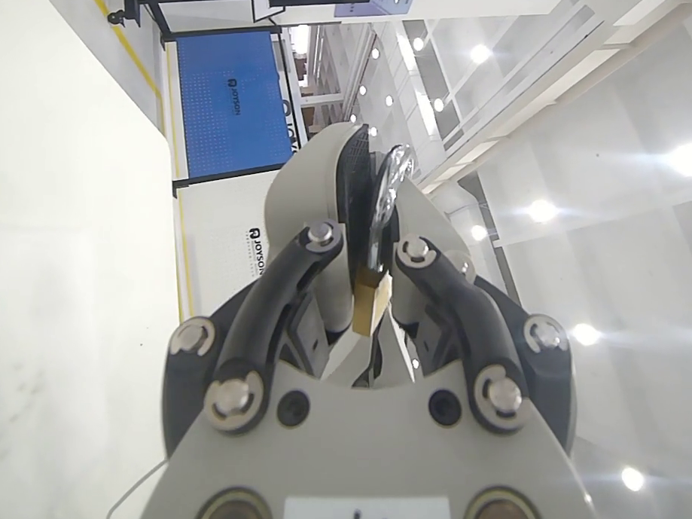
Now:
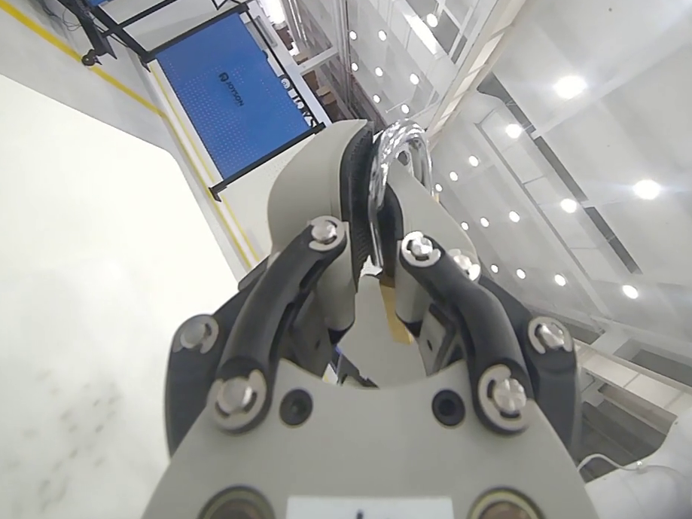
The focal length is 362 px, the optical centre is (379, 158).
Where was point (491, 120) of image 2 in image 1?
[461, 215]
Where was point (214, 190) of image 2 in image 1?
[175, 185]
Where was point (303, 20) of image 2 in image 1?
[323, 60]
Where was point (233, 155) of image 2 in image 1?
[208, 158]
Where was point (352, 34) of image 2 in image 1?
[362, 89]
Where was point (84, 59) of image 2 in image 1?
[110, 16]
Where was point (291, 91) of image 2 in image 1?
[288, 117]
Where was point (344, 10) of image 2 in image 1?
[363, 66]
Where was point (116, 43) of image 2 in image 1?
[146, 13]
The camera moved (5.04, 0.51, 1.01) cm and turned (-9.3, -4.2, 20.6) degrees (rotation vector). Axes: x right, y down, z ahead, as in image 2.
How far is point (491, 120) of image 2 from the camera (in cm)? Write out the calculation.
Same point in image 1: (461, 215)
Lens distortion: small
Corrected for the turn = (461, 215) rotated by (9.3, 4.2, -20.6) degrees = (493, 120)
Shift in x = 493 - 491 = 2 px, too small to triangulate
Estimated depth ≈ 904.7 cm
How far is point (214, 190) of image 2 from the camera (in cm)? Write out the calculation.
Same point in image 1: (175, 185)
Lens distortion: small
Corrected for the turn = (175, 185) rotated by (9.3, 4.2, -20.6) degrees = (222, 190)
Shift in x = 222 - 214 = 8 px, too small to triangulate
Estimated depth ≈ 324.7 cm
